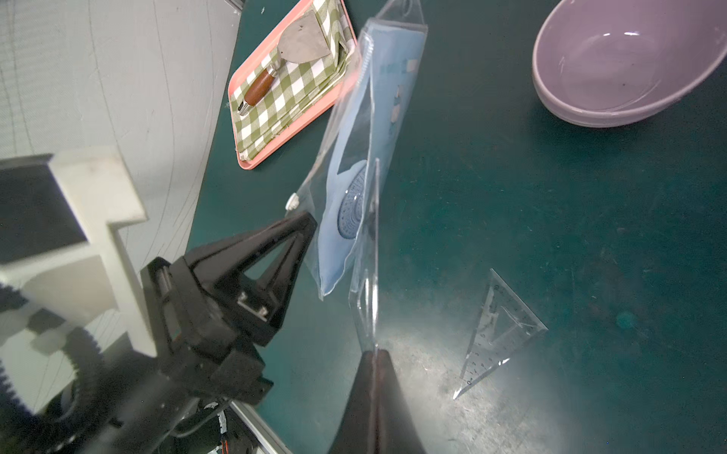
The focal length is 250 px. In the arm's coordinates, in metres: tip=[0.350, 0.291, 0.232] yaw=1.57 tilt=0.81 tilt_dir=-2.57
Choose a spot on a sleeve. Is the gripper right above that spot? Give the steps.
Sleeve: at (315, 184)
Where the gripper would land: (469, 307)
Gap right in the image ~ -0.066 m
Gap up in the image ~ 0.090 m
Image right, in the arm's axes = (cos(yaw), sin(yaw)) = (cos(1.57), sin(1.57)) = (0.001, 1.000)
Image up, in the arm's axes = (-sin(yaw), cos(yaw)) = (-1.000, 0.001)
Move = gap right * image right + gap up * image up = -0.066 * (0.001, 1.000) + 0.090 * (-1.000, 0.001) = (-0.090, -0.066) m
Target = tip + move = (0.350, 0.291) + (-0.090, -0.066) = (0.260, 0.225) m
Length of the move = sqrt((-0.090)**2 + (-0.066)**2) = 0.112 m
Lined up (within 0.02 m)? 0.112 >= 0.02, so no
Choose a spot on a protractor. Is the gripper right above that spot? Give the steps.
Protractor: at (350, 208)
Where the gripper would land: (469, 307)
Gap right in the image ~ -0.059 m
Gap up in the image ~ 0.081 m
Image right, in the arm's axes = (cos(yaw), sin(yaw)) = (cos(1.57), sin(1.57)) = (0.001, 1.000)
Image up, in the arm's axes = (-sin(yaw), cos(yaw)) = (-1.000, 0.001)
Move = gap right * image right + gap up * image up = -0.059 * (0.001, 1.000) + 0.081 * (-1.000, 0.001) = (-0.081, -0.059) m
Target = tip + move = (0.350, 0.291) + (-0.081, -0.059) = (0.269, 0.232) m
Length of the move = sqrt((-0.081)**2 + (-0.059)**2) = 0.100 m
Lined up (within 0.02 m)? 0.100 >= 0.02, so no
